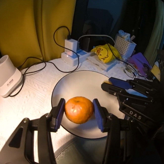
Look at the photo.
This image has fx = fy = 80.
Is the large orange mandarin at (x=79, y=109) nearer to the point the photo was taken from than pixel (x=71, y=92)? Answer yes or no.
yes

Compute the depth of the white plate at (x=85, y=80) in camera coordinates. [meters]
0.219m

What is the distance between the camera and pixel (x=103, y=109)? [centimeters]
8.5cm

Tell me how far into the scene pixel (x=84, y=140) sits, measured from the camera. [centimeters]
12.4cm

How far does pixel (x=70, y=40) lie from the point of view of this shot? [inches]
9.5in

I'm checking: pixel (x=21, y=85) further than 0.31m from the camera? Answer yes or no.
no

